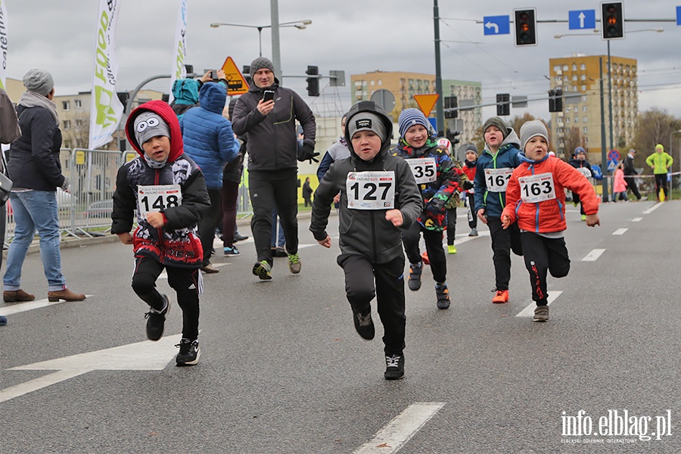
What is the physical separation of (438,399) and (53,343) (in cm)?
333

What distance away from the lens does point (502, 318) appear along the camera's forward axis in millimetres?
8125

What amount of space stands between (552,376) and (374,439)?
167 centimetres

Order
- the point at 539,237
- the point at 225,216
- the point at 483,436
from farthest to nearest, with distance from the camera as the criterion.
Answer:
the point at 225,216 > the point at 539,237 > the point at 483,436

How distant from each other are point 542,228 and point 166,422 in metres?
4.17

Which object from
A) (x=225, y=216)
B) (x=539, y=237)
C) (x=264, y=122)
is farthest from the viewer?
(x=225, y=216)

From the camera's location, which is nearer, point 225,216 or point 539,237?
point 539,237

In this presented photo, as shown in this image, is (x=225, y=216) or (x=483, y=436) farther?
(x=225, y=216)

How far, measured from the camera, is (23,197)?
364 inches

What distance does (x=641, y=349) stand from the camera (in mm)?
6637

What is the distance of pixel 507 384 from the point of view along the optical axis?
18.4 feet

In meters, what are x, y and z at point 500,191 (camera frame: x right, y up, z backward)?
(1.46, 0.32, -9.23)

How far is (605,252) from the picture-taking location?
14328 millimetres

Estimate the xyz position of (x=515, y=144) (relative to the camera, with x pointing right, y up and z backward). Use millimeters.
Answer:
(1624, 768, -9359)

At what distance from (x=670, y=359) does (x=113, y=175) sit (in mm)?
14967

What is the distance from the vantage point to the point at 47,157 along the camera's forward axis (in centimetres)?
910

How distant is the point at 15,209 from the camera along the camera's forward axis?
9422 millimetres

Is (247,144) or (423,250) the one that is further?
(423,250)

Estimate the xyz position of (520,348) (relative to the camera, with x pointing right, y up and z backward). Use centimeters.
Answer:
(121, -81, -675)

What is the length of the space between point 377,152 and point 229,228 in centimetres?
832

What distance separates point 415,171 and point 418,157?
13 centimetres

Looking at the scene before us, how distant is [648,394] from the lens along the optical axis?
528 cm

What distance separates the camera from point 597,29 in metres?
34.8
